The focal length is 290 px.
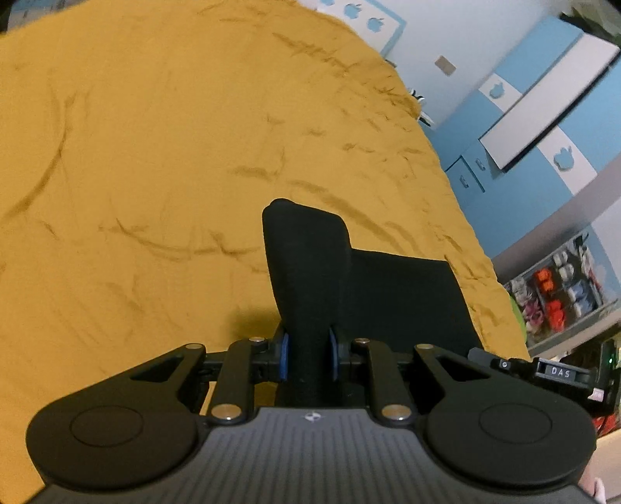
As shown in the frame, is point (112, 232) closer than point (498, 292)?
Yes

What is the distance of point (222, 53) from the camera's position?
0.590 meters

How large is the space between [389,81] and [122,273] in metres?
1.340

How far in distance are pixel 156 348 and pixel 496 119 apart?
85.43 inches

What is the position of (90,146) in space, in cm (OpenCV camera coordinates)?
(-27.3, -14.0, 25.9)

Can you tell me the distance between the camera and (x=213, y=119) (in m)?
0.402

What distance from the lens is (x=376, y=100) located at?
97.7 centimetres

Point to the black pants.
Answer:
(373,294)

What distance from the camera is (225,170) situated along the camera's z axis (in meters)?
0.356

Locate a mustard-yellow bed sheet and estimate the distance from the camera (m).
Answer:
[163,154], 0.314 m

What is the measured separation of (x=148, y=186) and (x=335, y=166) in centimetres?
32.4

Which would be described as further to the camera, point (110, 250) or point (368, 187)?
point (368, 187)

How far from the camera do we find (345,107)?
0.714 meters

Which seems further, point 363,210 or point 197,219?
point 363,210

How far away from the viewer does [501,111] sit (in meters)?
1.476

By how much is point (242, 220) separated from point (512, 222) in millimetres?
1640

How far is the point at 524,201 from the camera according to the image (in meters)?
1.311

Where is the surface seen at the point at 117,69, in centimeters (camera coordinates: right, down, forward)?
(-35.6, -34.6, 35.0)

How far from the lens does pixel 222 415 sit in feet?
0.194
